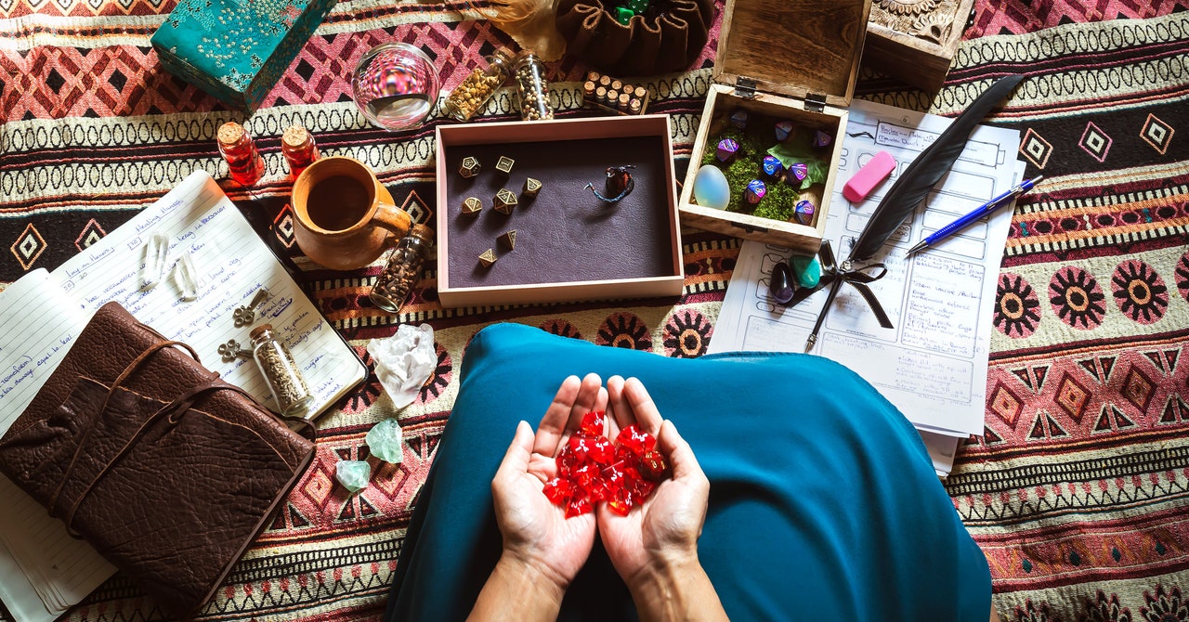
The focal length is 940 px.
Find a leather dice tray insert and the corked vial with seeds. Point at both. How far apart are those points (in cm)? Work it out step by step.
Leather dice tray insert: pixel (557, 213), depth ≈ 80.9 cm
Corked vial with seeds: pixel (280, 371), depth ≈ 76.7 cm
Gap across the image ≈ 26.3 cm
Depth gap = 80.9 - 76.7 = 4.2 cm
Total distance = √(gap across the image² + depth gap²) = √(26.3² + 4.2²) = 26.6 cm
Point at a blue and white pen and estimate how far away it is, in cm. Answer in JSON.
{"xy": [976, 214], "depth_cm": 82.0}
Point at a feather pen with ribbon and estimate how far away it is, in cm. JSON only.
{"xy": [898, 210], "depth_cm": 80.2}
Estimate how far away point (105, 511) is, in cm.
71.5
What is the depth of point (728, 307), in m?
0.817
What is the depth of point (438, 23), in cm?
86.0
